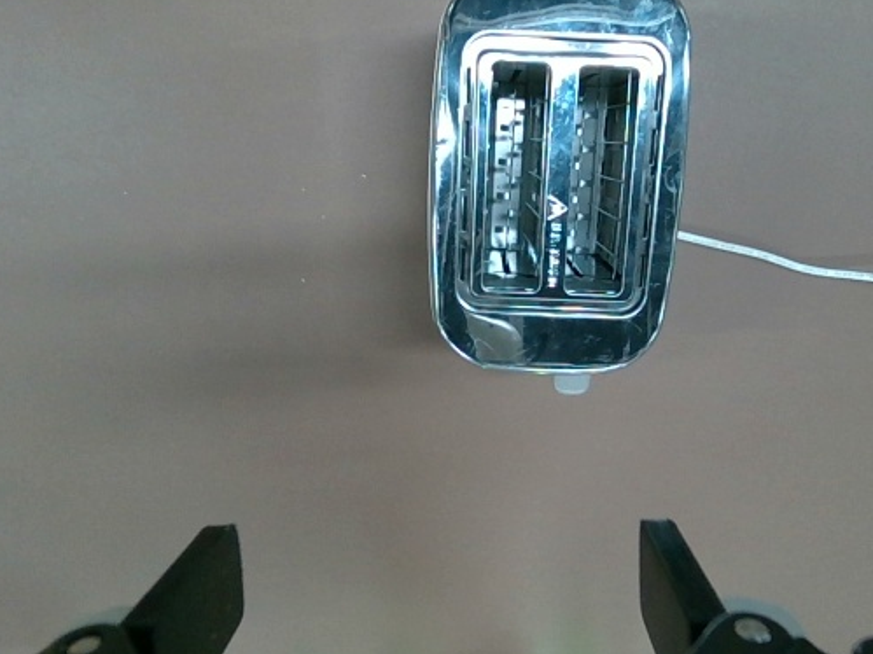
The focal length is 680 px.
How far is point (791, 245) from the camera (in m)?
0.60
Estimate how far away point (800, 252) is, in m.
0.60
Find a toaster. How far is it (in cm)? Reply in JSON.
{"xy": [562, 163], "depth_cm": 41.0}
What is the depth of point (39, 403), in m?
0.62
